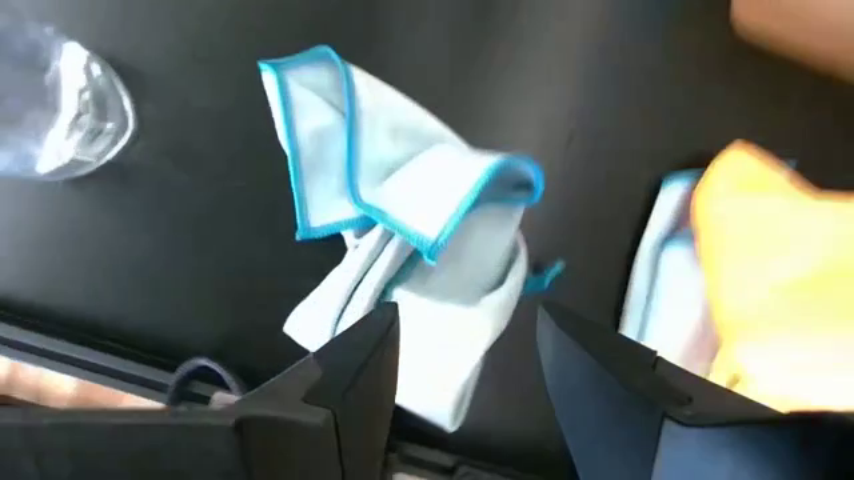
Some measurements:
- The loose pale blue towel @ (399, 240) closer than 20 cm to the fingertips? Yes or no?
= yes
